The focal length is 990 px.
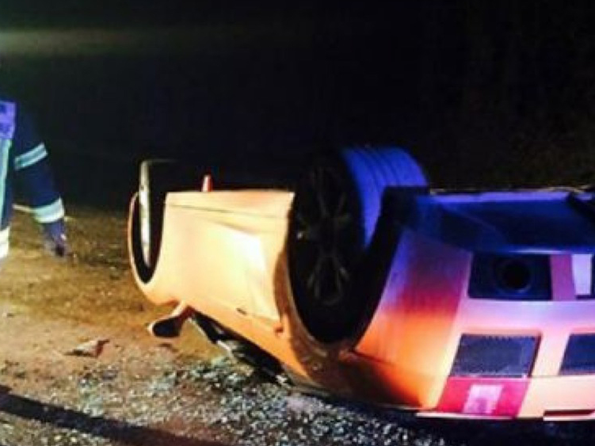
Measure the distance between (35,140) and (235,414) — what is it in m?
1.51

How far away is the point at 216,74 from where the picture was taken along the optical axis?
2778 cm

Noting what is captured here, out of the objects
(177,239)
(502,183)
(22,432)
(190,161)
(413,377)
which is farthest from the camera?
(190,161)

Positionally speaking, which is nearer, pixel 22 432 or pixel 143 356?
pixel 22 432

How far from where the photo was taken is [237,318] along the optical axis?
14.9 ft

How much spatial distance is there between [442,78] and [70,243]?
11409mm

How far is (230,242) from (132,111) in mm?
24327

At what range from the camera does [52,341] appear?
5692 mm

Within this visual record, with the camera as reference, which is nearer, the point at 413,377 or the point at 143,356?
the point at 413,377

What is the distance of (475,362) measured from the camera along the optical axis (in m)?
3.30

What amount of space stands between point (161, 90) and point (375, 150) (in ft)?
84.8

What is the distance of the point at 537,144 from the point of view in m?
16.0

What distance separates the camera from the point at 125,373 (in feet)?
16.7

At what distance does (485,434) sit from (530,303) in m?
1.16

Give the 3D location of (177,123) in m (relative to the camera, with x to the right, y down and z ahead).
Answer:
(-3.14, -2.62, 26.42)

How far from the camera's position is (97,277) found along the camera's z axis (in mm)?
7579

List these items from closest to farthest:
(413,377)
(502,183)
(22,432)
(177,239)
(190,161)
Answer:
(413,377), (22,432), (177,239), (502,183), (190,161)

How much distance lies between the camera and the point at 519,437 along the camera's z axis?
414 cm

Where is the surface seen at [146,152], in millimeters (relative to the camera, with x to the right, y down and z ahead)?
(-3346, -1566, 22292)

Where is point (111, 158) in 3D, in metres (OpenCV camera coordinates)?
(-3.66, -1.27, 19.85)

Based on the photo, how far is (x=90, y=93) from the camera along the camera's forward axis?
2990 centimetres

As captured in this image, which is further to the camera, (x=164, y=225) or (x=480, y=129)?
(x=480, y=129)

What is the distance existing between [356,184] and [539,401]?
99cm
